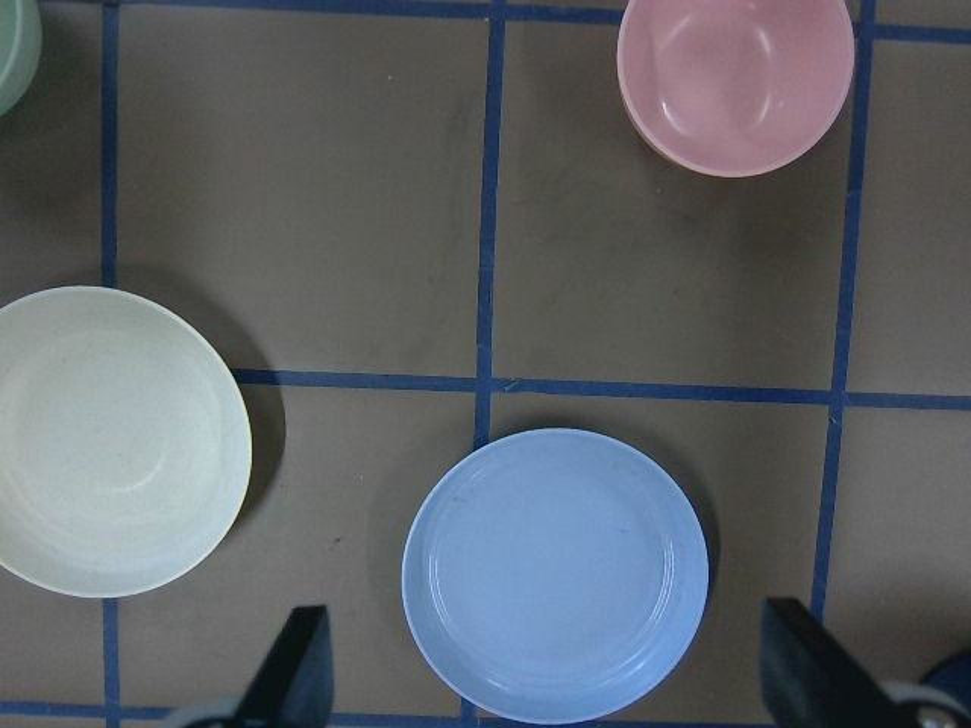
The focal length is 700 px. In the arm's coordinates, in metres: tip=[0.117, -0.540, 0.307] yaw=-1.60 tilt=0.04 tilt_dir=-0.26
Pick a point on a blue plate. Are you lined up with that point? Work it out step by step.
Blue plate: at (554, 569)
Going straight down, the gripper lands at: (504, 426)
Error right in the picture ≈ 0.033 m
Error up in the picture ≈ -0.099 m
Picture right, in the arm's axes = (cos(yaw), sin(yaw)) = (cos(-1.60), sin(-1.60)) = (-0.029, -1.000)
Picture up, in the arm's axes = (-sin(yaw), cos(yaw)) = (1.000, -0.029)
Move = error right * picture right + error up * picture up = 0.033 * (-0.029, -1.000) + (-0.099) * (1.000, -0.029) = (-0.100, -0.030) m
Target = tip + move = (0.117, -0.540) + (-0.100, -0.030) = (0.017, -0.570) m
Length of the move = sqrt((-0.100)^2 + (-0.030)^2) = 0.104 m
Lined up (within 0.02 m)? 0.104 >= 0.02, so no
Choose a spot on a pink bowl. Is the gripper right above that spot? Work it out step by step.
Pink bowl: at (733, 84)
Going straight down, the gripper lands at: (504, 426)
Error right in the picture ≈ 0.147 m
Error up in the picture ≈ 0.218 m
Picture right, in the arm's axes = (cos(yaw), sin(yaw)) = (cos(-1.60), sin(-1.60)) = (-0.029, -1.000)
Picture up, in the arm's axes = (-sin(yaw), cos(yaw)) = (1.000, -0.029)
Move = error right * picture right + error up * picture up = 0.147 * (-0.029, -1.000) + 0.218 * (1.000, -0.029) = (0.214, -0.153) m
Target = tip + move = (0.117, -0.540) + (0.214, -0.153) = (0.331, -0.693) m
Length of the move = sqrt(0.214^2 + (-0.153)^2) = 0.263 m
Lined up (within 0.02 m)? 0.263 >= 0.02, so no
